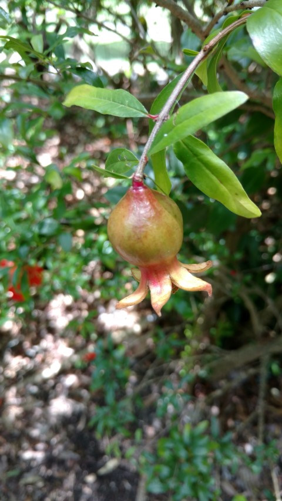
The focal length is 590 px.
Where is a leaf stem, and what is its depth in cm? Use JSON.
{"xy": [180, 89], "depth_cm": 31.8}
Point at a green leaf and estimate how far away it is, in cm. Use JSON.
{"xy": [196, 117], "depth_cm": 30.2}
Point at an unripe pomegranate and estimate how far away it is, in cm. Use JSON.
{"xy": [152, 245], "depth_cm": 34.3}
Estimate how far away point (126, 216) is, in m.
0.345
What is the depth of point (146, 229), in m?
0.342
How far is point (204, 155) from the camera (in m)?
0.336
